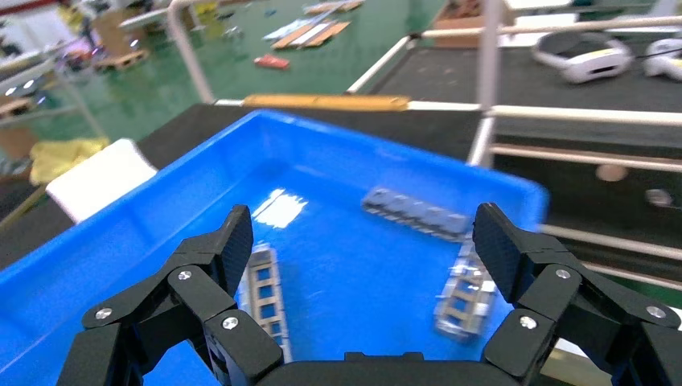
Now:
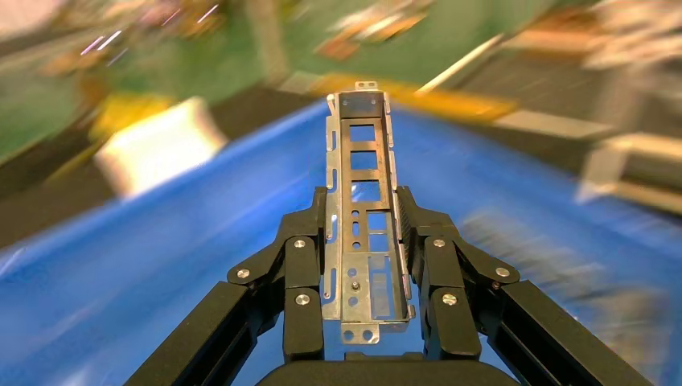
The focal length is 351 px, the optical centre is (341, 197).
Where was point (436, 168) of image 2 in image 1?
[343, 160]
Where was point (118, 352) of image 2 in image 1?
hidden
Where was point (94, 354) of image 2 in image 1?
hidden
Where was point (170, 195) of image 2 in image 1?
[117, 217]
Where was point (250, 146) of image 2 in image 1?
[183, 166]
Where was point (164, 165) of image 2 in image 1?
[109, 195]
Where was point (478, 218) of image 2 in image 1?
[383, 194]
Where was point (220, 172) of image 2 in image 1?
[160, 192]
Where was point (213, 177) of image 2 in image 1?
[154, 197]
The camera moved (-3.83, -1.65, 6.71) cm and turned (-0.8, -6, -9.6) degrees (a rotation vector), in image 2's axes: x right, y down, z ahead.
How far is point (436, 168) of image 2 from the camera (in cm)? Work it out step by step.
In image 1: (343, 160)
Lens distortion: small
Without the rotation = (343, 160) rotated by (0.8, 6, 9.6) degrees = (386, 159)
Shift in x = 386 - 436 = -50 px
Pixels from centre = 386 - 341 = 45 px
Depth = (focal length * move right - pixels from centre * move ahead) / shift = (351 * (-3.83) - 45 * 6.71) / (-50) = (-1344.33 - 301.95) / (-50) = -1646.28 / (-50) = 32.9 cm
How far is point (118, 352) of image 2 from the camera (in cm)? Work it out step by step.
In image 1: hidden, so can't triangulate
Depth ~ 24.9 cm
